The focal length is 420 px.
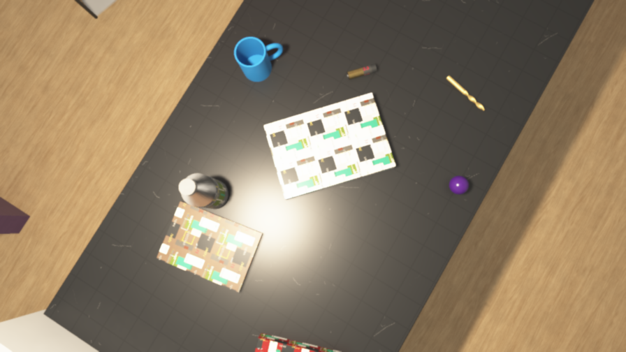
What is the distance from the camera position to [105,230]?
36.81 inches

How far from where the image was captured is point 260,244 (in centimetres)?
91.6

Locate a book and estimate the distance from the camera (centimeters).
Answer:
(329,146), 90.5 centimeters

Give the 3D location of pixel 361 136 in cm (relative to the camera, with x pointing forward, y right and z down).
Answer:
(90.4, 10.5, -8.5)

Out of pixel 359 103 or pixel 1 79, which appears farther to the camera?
pixel 1 79

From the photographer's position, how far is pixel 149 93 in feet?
5.655

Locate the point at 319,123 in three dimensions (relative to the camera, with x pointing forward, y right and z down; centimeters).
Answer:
(91.2, 1.4, -11.4)

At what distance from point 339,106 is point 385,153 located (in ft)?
0.467

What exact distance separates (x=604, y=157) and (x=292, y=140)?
1360 mm

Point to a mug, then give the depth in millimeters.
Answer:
[252, 55], 963 millimeters

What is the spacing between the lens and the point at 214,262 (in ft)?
2.954

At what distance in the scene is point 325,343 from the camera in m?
0.884

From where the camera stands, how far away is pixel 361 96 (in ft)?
3.002

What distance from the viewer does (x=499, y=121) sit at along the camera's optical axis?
0.924 metres

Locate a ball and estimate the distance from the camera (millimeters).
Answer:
(458,184), 873 millimeters

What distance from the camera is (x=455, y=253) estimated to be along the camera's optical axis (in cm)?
159.0

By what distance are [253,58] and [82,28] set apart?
122.2cm

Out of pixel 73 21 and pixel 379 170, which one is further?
pixel 73 21

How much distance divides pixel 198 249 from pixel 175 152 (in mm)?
226

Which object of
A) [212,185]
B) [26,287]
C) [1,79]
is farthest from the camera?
[1,79]
